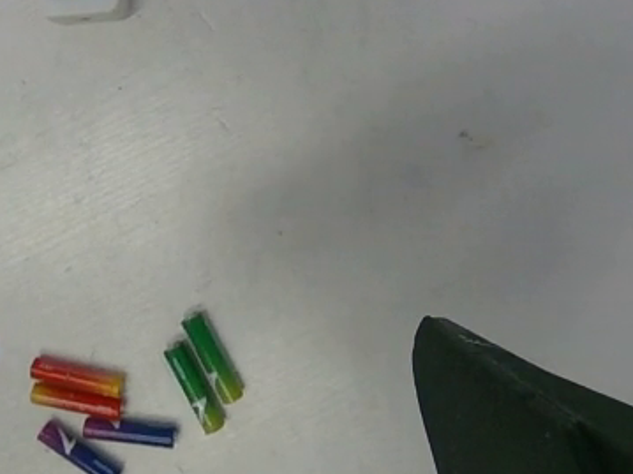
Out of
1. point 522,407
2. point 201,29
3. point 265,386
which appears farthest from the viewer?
point 265,386

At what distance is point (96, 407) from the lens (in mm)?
305

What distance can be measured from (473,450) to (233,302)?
200 millimetres

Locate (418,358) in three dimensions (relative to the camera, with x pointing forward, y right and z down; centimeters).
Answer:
(15.1, 2.1, 2.6)

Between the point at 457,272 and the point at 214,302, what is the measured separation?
0.351 feet

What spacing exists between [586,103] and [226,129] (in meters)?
0.149

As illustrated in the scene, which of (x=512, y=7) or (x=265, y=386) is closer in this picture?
(x=512, y=7)

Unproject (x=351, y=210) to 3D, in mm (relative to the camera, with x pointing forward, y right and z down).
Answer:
(306, 14, -11)

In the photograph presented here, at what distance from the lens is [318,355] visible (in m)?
0.315

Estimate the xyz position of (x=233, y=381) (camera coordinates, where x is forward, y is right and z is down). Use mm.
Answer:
(310, -37, 65)

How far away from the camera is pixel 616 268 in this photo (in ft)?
1.031

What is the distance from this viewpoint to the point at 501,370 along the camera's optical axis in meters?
0.113

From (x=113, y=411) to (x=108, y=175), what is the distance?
0.107 metres

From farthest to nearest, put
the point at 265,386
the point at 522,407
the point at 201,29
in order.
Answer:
1. the point at 265,386
2. the point at 201,29
3. the point at 522,407

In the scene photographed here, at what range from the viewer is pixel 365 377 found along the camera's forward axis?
0.318 metres

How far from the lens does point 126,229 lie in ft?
0.997

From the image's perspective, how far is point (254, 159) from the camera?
0.301 m

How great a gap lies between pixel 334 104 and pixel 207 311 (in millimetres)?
106

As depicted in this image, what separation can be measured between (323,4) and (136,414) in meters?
0.202

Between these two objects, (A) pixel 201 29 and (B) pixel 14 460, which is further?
(B) pixel 14 460

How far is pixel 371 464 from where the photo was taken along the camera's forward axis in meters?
0.324

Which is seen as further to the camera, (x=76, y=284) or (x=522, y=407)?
(x=76, y=284)

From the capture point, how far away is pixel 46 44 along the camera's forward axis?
29.0 centimetres
